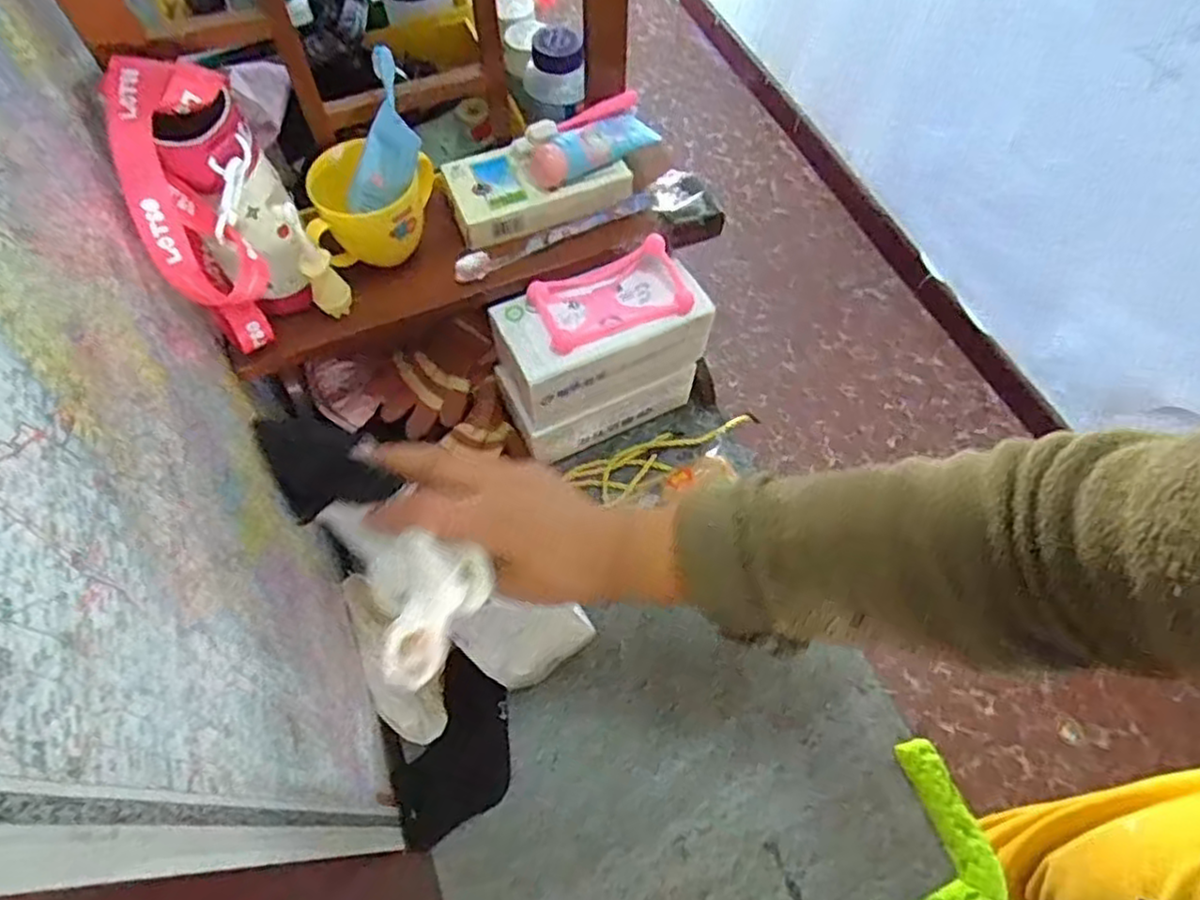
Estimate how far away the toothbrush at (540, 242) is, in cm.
61.3
